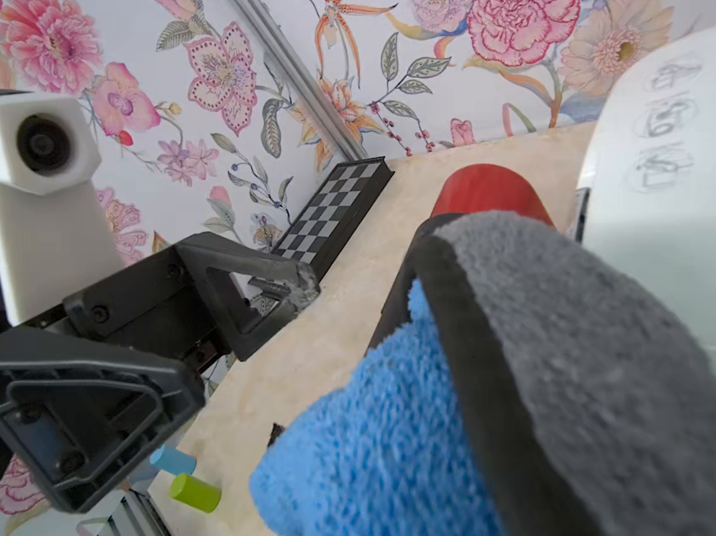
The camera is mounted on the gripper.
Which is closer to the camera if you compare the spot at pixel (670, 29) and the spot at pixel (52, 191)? The spot at pixel (52, 191)
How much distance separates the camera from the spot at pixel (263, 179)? ~0.842 meters
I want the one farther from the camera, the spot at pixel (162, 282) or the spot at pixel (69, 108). The spot at pixel (162, 282)
